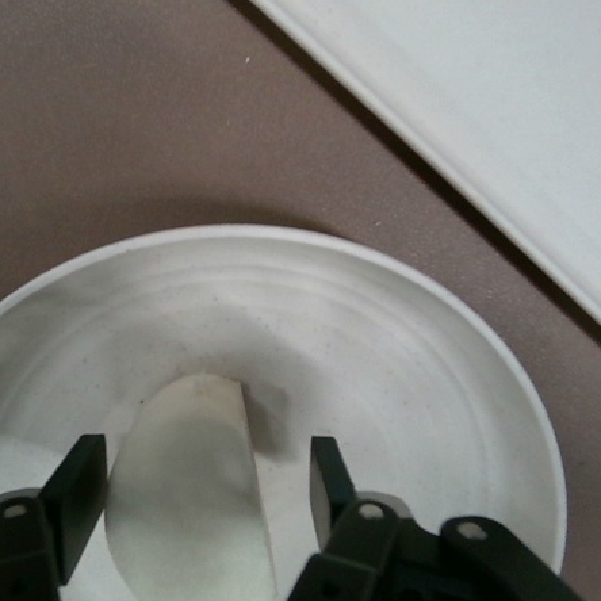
the 3d offset from hand to the tray near column 506, row 102 in hand frame
Use a full sentence.
Answer: To touch the tray near column 506, row 102, the robot must shift its gripper 85 millimeters right, 114 millimeters up and 9 millimeters back.
How far apart are the fingertips and the pale bun near column 188, row 486? Use a full sentence.
Answer: The pale bun near column 188, row 486 sits 35 millimeters from the gripper's fingertips.
Determine whether the plate near column 344, row 318 is within 200 millimeters of the end-effector fingertips.
Answer: yes
